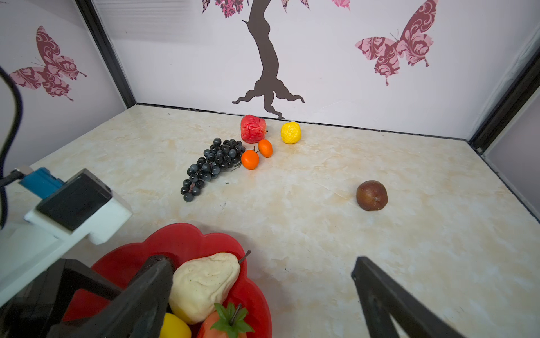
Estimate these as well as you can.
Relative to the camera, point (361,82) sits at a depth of 548 mm.
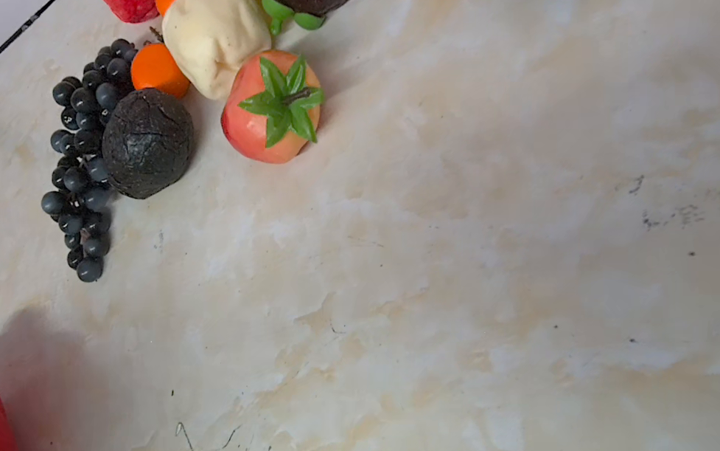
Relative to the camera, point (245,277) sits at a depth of 297 mm.
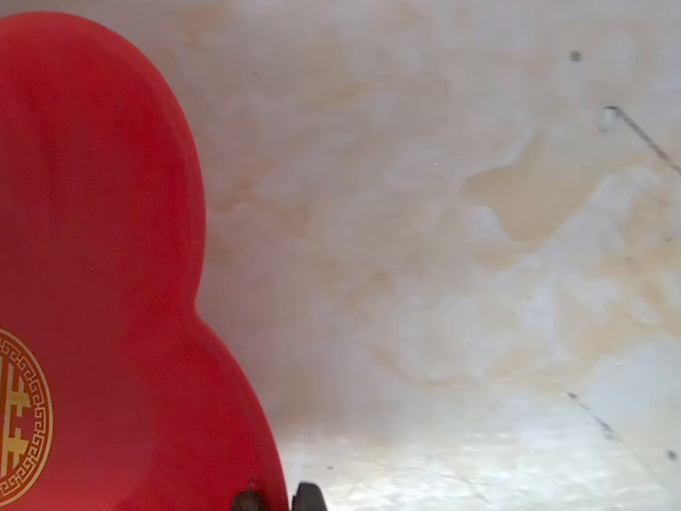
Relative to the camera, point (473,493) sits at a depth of 162 mm.
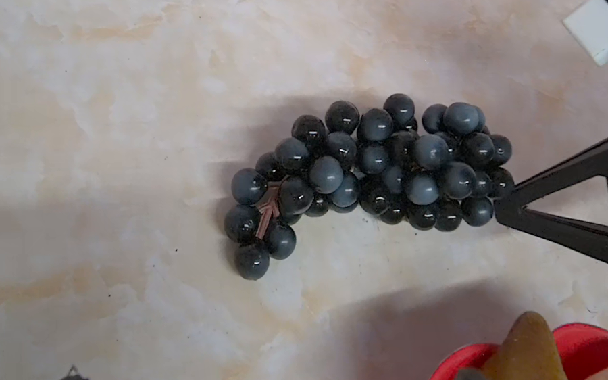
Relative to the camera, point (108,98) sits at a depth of 245 mm.
